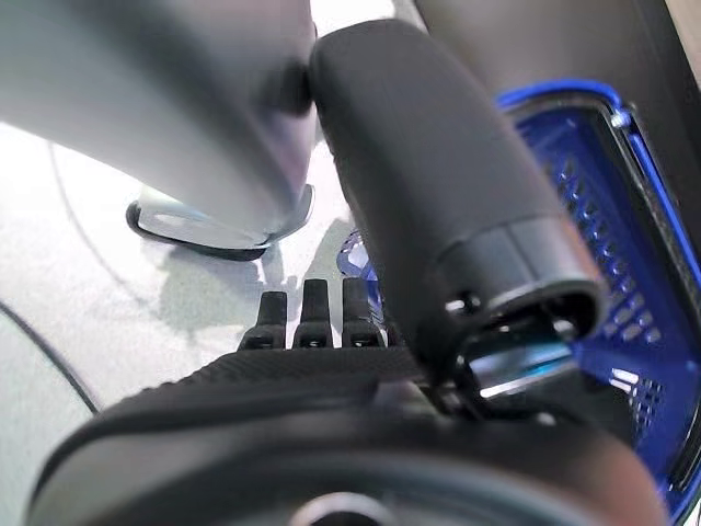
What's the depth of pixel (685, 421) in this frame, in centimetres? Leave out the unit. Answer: 37.3
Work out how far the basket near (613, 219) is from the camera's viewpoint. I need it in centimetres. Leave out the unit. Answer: 36.9
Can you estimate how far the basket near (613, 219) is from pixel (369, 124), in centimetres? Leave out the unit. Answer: 41.7
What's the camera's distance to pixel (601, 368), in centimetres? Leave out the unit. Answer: 47.3
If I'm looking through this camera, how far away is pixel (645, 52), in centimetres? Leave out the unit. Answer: 32.0
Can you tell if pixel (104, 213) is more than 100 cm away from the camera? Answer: No.
